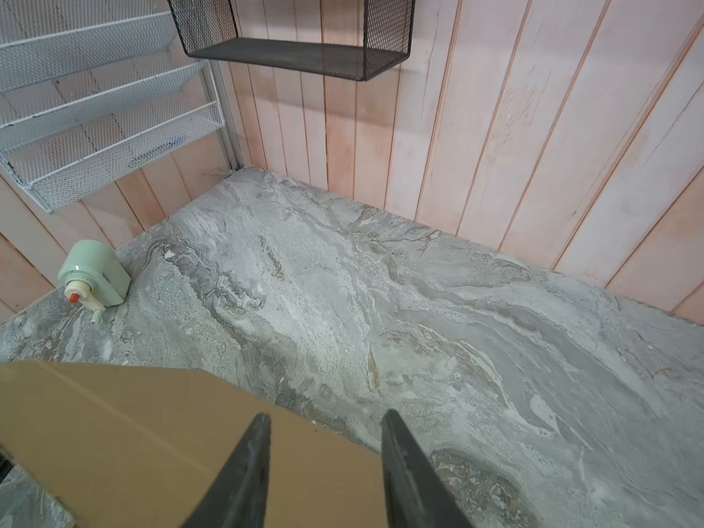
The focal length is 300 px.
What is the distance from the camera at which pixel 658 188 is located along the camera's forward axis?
0.374 m

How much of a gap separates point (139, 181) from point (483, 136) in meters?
0.646

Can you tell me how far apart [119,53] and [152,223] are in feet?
1.023

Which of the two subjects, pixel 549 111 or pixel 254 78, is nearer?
pixel 549 111

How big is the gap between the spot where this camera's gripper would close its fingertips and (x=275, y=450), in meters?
0.130

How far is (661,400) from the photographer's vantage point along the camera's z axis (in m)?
0.357

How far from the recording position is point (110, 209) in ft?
1.808

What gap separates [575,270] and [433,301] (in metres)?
0.219

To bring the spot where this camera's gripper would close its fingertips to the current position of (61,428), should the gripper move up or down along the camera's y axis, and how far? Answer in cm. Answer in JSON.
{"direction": "down", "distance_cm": 2.5}

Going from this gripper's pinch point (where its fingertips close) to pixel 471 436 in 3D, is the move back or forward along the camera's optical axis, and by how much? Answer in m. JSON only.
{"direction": "forward", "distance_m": 0.232}

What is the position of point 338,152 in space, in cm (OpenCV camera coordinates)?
(-3.2, -20.7, 57.7)

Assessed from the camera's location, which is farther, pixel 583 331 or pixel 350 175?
pixel 350 175

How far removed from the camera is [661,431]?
337 mm

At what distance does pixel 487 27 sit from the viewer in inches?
14.39

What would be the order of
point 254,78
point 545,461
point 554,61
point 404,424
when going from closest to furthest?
1. point 404,424
2. point 545,461
3. point 554,61
4. point 254,78

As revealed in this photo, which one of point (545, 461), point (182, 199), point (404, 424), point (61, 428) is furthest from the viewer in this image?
point (182, 199)

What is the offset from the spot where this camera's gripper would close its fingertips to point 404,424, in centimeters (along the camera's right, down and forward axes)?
(2.4, -0.6, -0.9)

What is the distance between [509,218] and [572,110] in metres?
0.150

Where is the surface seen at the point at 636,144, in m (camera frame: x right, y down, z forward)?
(0.315, -0.126, 0.361)

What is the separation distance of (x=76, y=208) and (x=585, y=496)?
31.97 inches

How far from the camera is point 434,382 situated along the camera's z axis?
36.4 centimetres

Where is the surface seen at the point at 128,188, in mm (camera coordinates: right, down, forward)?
(-462, -147, 564)

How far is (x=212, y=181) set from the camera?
0.718 metres

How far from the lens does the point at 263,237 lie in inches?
21.18

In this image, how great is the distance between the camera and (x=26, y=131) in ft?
1.155

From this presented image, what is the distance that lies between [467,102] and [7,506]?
687mm

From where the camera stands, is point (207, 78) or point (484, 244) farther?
point (207, 78)
